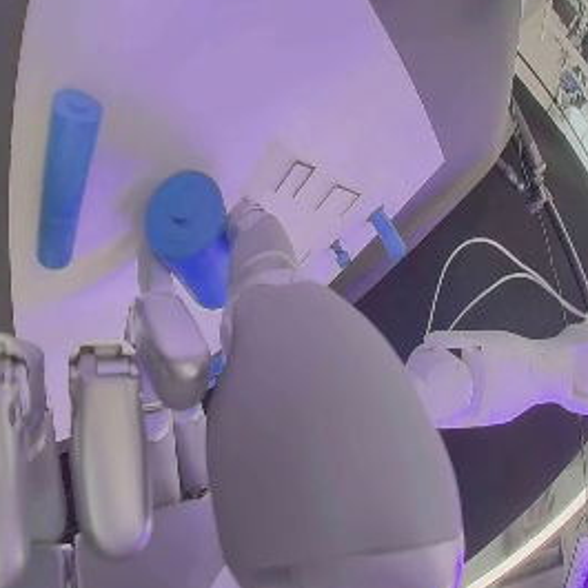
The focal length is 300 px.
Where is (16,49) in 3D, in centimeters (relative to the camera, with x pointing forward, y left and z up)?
(4.4, 6.6, 5.3)

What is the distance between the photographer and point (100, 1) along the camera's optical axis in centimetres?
5.0

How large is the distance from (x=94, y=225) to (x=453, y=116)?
11.92 inches

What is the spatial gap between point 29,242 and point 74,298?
0.04 metres

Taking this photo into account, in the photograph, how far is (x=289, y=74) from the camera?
0.11 m

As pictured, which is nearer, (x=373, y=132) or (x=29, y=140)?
(x=29, y=140)

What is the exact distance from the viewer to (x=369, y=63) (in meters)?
0.13

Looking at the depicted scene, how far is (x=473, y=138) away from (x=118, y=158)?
1.398 ft

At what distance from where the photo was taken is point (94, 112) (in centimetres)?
6.2

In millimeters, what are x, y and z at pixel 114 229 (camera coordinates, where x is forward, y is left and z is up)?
(108, 74, 23)

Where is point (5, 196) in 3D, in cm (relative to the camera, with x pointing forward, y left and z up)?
(6.6, 9.3, 2.8)

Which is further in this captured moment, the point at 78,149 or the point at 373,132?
the point at 373,132

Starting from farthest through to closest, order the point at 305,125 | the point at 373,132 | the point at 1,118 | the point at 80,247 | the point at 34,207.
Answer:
1. the point at 373,132
2. the point at 305,125
3. the point at 80,247
4. the point at 34,207
5. the point at 1,118

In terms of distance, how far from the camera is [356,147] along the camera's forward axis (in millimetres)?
184

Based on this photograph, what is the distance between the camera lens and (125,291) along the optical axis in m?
0.14

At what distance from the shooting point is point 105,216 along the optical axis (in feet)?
0.33

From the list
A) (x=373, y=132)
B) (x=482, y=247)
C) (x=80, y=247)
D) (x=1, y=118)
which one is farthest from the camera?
(x=482, y=247)

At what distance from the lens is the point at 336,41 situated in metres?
0.11

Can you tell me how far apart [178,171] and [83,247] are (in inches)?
1.88

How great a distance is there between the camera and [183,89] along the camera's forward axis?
0.09 meters

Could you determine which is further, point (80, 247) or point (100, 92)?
point (80, 247)

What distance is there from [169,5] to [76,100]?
0.03 meters

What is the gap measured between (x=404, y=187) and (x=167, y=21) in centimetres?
28.9
